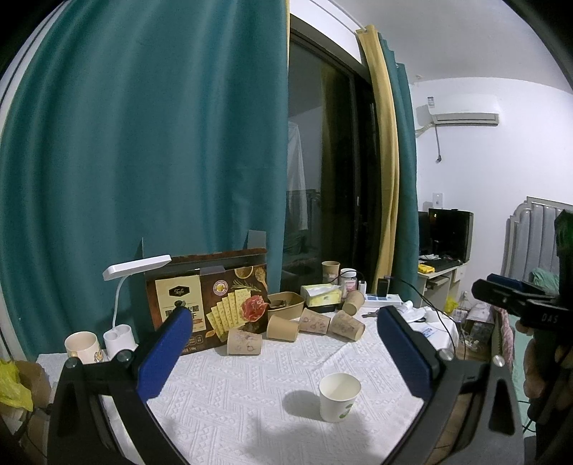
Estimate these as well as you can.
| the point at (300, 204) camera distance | 148 centimeters |
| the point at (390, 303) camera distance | 74 centimeters |
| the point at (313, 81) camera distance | 108 centimeters |
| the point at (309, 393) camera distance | 38 centimeters |
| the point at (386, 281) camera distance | 78 centimeters |
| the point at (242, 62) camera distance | 54 centimeters |
